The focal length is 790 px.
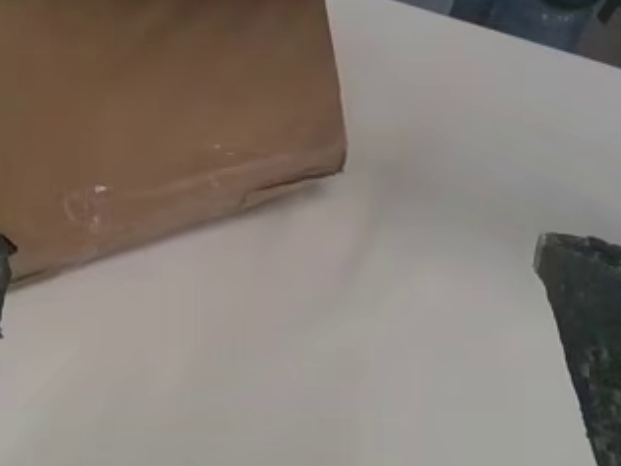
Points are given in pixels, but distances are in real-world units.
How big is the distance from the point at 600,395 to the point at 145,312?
0.25 meters

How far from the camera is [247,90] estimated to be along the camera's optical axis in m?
0.34

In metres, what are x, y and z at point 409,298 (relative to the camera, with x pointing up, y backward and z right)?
(-0.029, -0.358, 0.043)

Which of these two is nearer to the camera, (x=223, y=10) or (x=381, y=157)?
(x=223, y=10)

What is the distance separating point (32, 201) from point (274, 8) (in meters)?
0.13

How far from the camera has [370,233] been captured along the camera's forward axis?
1.263 feet

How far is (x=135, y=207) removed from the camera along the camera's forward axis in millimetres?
324

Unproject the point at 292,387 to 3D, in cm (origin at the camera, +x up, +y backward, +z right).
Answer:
(-5.9, -30.6, -0.8)

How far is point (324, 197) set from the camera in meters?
0.40

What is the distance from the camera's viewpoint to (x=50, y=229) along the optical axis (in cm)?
30.4

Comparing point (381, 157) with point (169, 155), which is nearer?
point (169, 155)

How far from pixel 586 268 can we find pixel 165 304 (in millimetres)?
246

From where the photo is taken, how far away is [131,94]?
309mm

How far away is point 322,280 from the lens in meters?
0.35

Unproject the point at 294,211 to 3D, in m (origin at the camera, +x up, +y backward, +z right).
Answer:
(0.011, -0.385, -0.008)

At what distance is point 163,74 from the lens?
0.32 metres

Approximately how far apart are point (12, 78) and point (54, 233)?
64 mm

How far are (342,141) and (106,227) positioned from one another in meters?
0.12

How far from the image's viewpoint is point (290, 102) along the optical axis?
0.35m

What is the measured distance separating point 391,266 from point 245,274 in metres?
0.07
